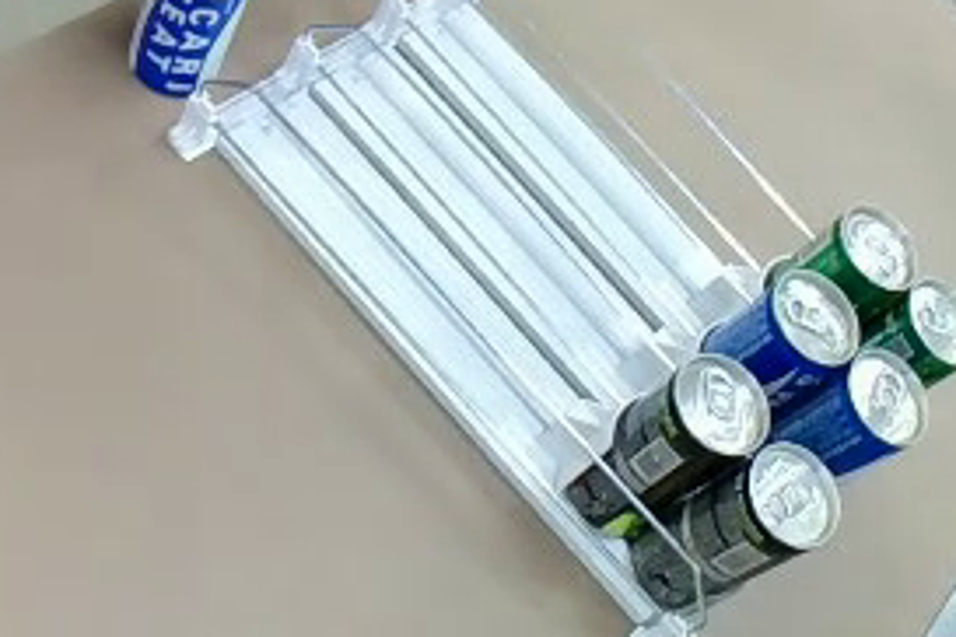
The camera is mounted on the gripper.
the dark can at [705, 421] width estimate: 0.049 m
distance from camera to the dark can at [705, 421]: 0.572 m
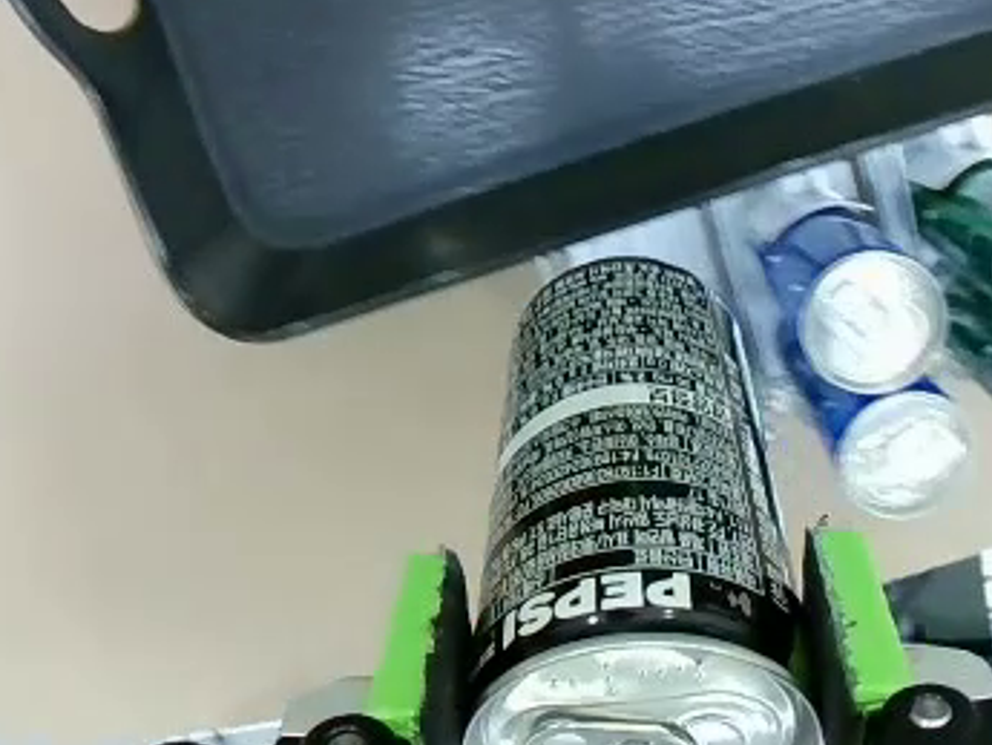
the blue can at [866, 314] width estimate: 0.050 m
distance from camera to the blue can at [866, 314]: 0.352 m
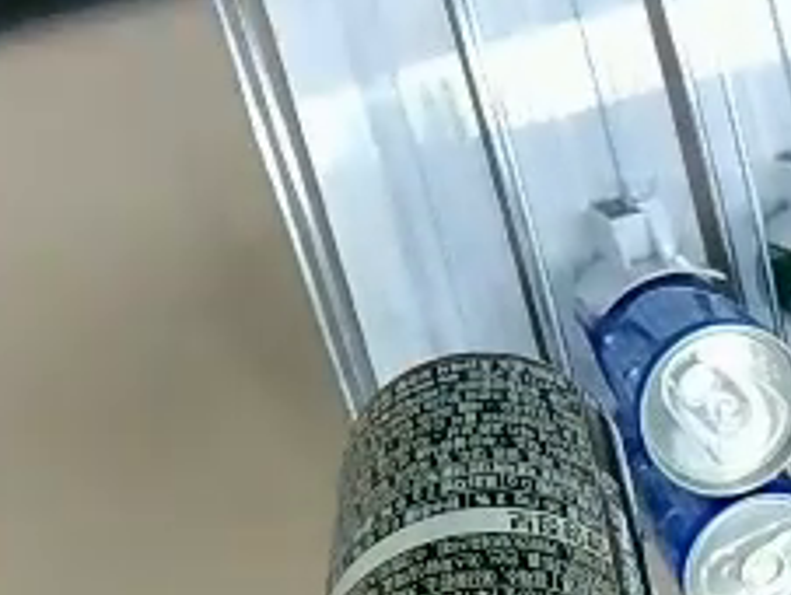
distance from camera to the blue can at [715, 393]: 0.359 m
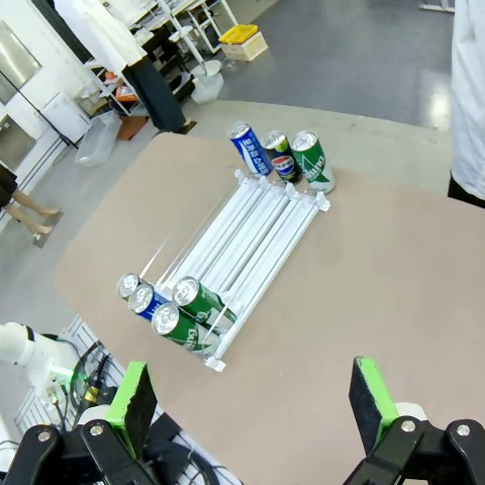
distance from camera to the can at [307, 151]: 0.630 m
